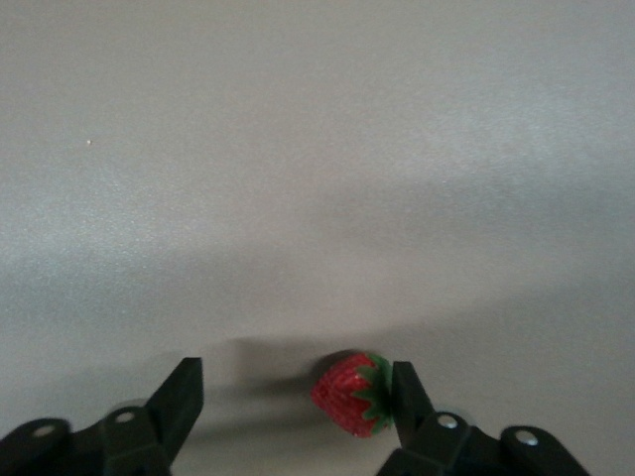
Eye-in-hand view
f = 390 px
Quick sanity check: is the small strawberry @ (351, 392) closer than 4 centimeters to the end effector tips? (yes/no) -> yes
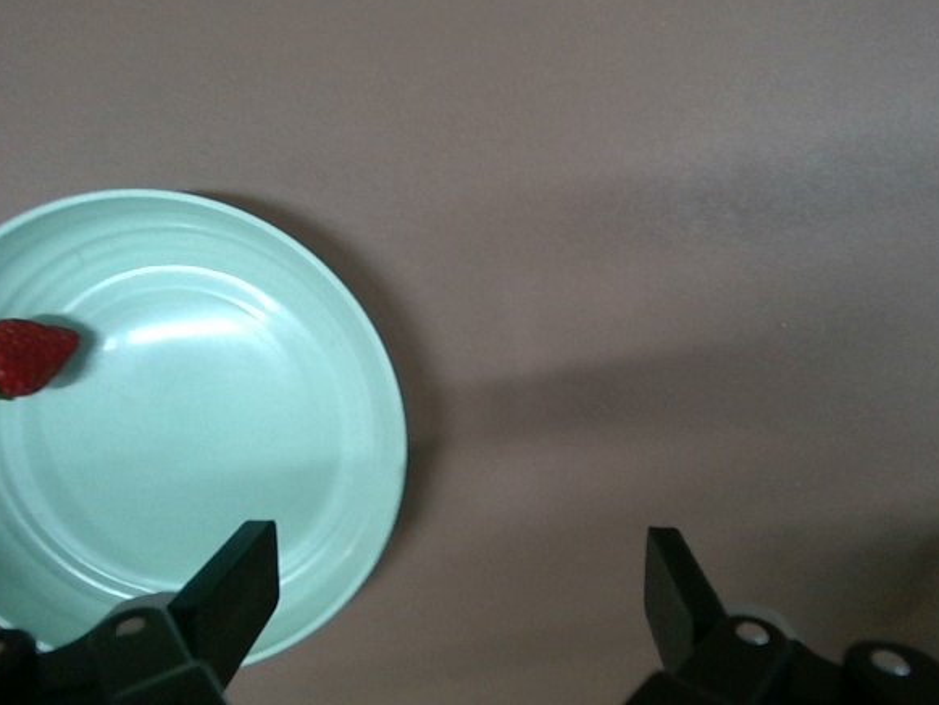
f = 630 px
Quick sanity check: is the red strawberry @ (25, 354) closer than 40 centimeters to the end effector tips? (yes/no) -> yes
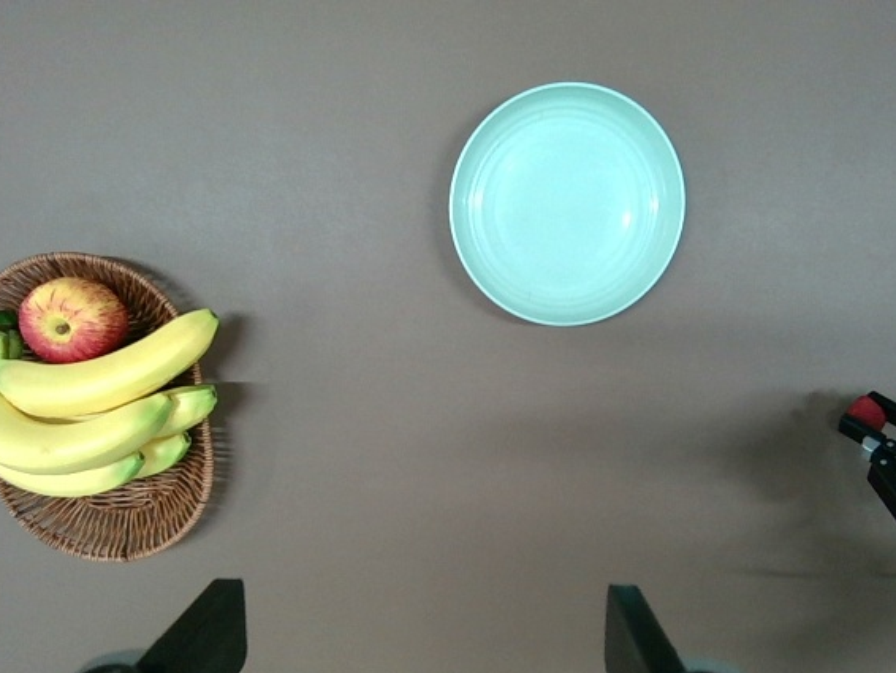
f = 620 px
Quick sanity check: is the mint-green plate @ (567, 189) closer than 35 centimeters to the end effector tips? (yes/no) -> no
